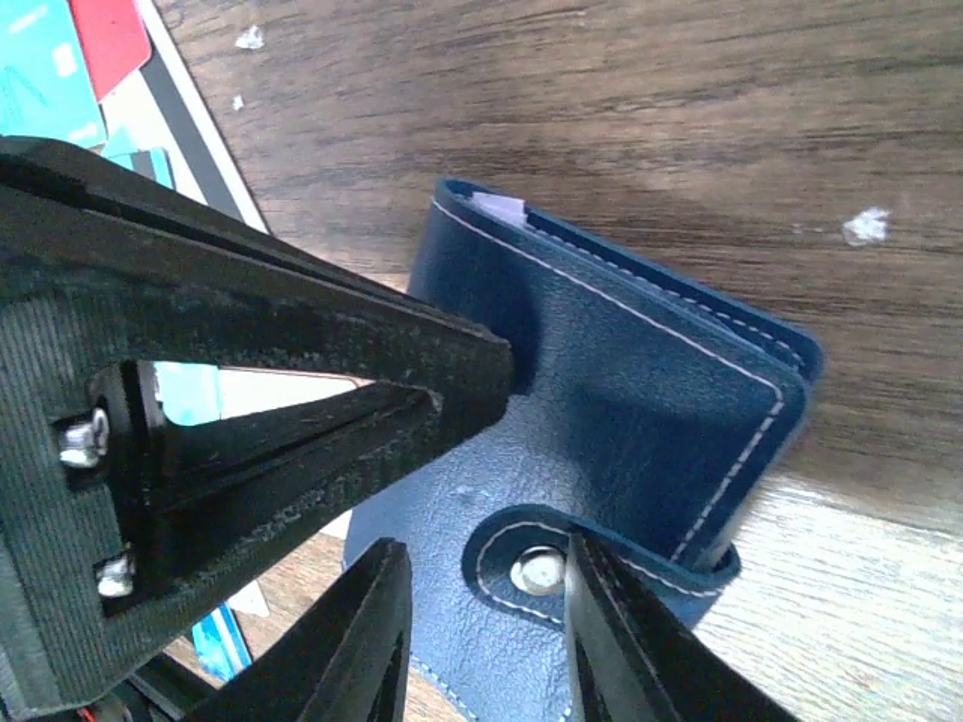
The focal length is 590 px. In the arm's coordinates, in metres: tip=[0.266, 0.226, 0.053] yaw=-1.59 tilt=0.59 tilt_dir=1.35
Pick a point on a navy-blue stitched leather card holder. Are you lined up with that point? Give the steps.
Navy-blue stitched leather card holder: at (656, 402)
Going straight down, the gripper lands at: (494, 566)
Error right in the image ~ 0.018 m
Error up in the image ~ 0.027 m
Image right, in the arm's axes = (cos(yaw), sin(yaw)) = (cos(-1.59), sin(-1.59)) = (-0.019, -1.000)
Image up, in the arm's axes = (-sin(yaw), cos(yaw)) = (1.000, -0.019)
Move = error right * image right + error up * image up = 0.018 * (-0.019, -1.000) + 0.027 * (1.000, -0.019) = (0.027, -0.019) m
Goal = tip + move = (0.266, 0.226) + (0.027, -0.019) = (0.293, 0.207) m
Length of the move = sqrt(0.027**2 + (-0.019)**2) = 0.033 m
Lined up (within 0.02 m)? 0.033 >= 0.02, so no
